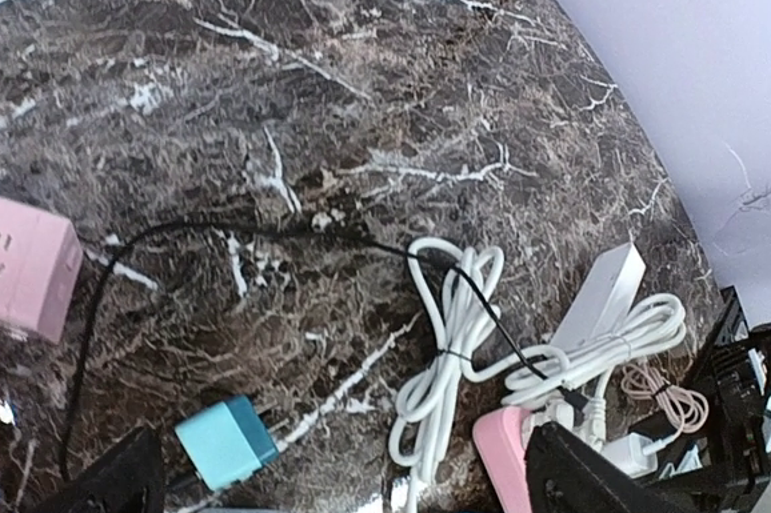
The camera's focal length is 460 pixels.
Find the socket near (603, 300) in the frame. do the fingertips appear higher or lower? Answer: lower
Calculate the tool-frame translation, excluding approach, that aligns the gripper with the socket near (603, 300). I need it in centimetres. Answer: 22.7 centimetres right, then 12.6 centimetres down
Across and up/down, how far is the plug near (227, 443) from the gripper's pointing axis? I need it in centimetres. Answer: 6.4 centimetres left, then 11.2 centimetres down
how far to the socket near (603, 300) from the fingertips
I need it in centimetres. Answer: 34.9 centimetres
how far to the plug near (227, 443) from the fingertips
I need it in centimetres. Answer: 15.5 centimetres
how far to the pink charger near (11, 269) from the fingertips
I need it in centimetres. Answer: 18.4 centimetres
